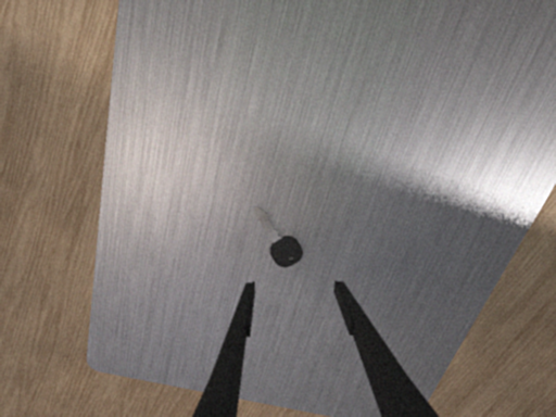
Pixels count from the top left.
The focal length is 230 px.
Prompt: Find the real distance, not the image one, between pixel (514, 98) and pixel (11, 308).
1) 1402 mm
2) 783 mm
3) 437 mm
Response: 3) 437 mm

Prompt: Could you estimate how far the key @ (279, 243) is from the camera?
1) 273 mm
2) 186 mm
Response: 2) 186 mm

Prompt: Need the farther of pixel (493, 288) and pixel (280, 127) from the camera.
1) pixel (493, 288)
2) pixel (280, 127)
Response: 1) pixel (493, 288)

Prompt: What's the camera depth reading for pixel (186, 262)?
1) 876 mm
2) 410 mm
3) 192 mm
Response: 3) 192 mm

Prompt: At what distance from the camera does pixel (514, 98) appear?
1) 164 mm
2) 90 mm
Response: 1) 164 mm

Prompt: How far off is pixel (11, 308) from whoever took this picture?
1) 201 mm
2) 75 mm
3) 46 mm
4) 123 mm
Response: 1) 201 mm

